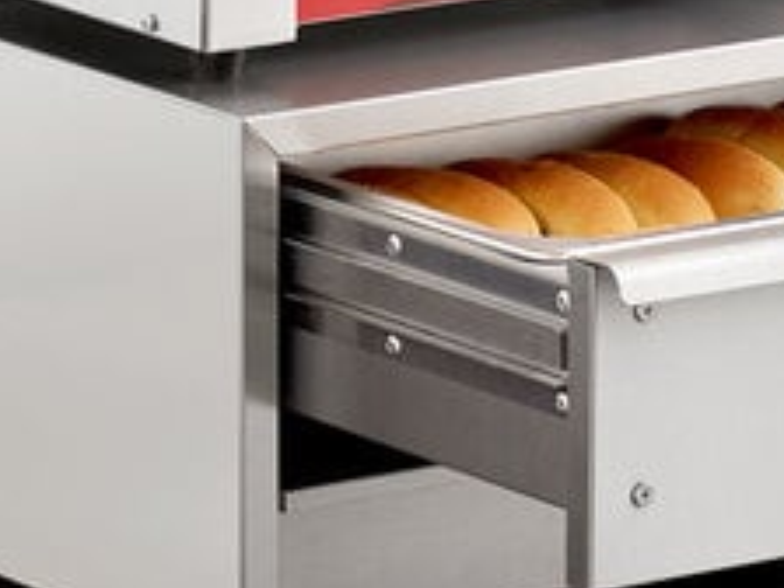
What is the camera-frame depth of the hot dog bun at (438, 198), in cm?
324.6
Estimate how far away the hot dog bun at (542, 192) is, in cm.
328.6
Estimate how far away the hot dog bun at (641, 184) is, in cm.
331.3
